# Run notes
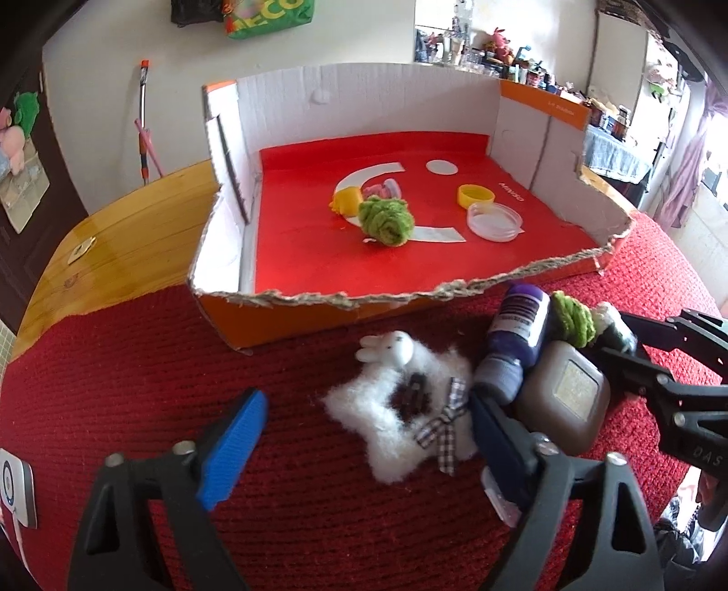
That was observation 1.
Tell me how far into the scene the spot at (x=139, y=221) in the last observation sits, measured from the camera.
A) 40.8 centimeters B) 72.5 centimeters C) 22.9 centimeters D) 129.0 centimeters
C) 22.9 centimeters
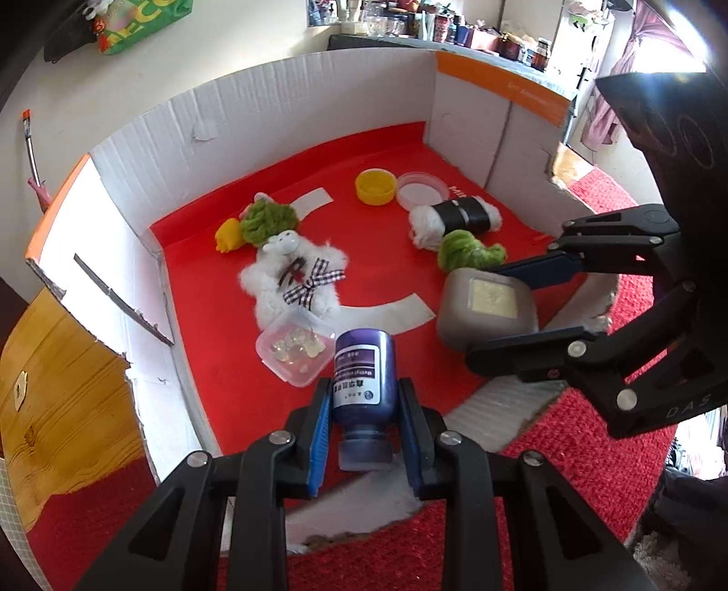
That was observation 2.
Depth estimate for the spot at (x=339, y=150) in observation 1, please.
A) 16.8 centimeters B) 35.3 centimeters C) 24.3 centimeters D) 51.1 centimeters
C) 24.3 centimeters
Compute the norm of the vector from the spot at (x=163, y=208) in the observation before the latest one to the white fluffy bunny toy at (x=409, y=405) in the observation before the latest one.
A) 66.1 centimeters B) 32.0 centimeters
B) 32.0 centimeters
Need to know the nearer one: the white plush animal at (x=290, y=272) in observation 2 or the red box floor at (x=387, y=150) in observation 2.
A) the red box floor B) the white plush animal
B) the white plush animal
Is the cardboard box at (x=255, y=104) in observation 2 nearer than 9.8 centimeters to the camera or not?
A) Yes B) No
B) No
